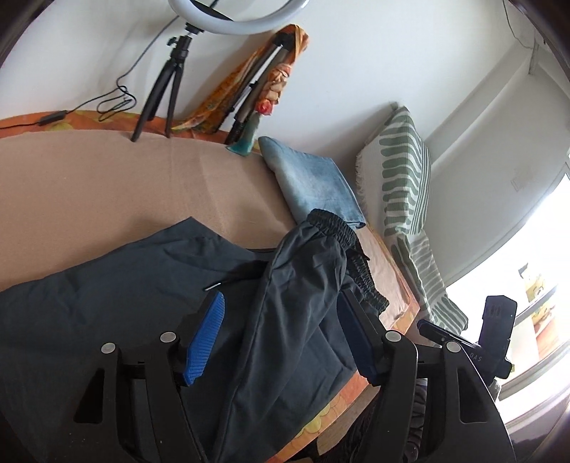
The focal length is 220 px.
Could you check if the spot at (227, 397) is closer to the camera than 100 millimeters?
Nope
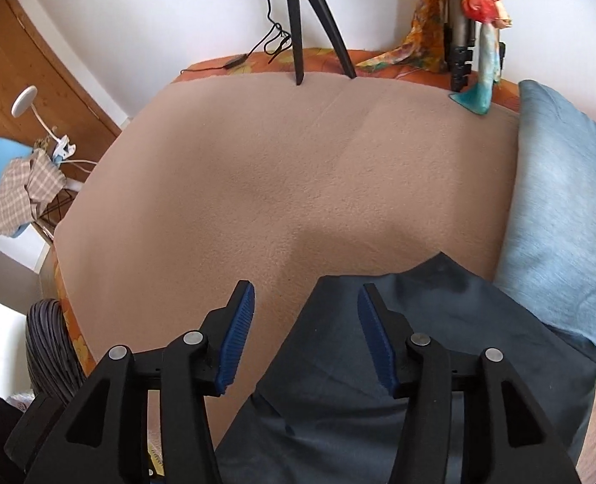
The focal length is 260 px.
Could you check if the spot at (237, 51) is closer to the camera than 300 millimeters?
Nope
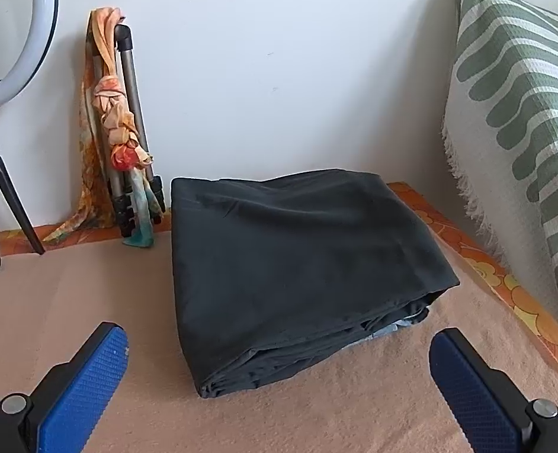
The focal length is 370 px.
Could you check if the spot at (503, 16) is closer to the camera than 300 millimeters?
Nope
